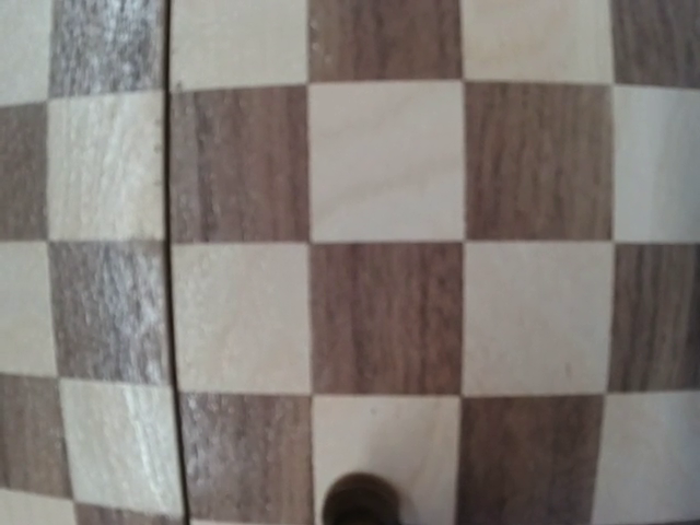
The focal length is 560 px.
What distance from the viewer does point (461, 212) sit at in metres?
0.105

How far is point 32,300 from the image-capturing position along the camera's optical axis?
115mm

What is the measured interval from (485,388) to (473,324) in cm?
1.3

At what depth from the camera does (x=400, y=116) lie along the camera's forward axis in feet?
0.341

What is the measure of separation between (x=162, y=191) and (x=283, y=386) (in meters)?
0.046

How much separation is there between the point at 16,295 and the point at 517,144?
0.367 ft

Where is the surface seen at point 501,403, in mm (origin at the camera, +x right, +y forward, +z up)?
(31, 107, -28)

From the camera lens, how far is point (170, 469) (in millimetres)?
115

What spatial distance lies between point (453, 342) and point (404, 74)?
0.053 m

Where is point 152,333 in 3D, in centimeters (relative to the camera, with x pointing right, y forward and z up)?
(-4.0, 11.3, -1.5)

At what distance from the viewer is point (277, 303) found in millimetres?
109

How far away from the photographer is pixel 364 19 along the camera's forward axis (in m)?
0.103

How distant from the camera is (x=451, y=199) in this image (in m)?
0.105

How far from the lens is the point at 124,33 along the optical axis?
0.352ft

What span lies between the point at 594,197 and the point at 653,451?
55 mm

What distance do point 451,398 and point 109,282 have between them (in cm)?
7.4

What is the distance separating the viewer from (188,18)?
0.106 m

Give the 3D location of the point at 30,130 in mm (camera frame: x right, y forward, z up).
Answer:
(-69, 112, 29)
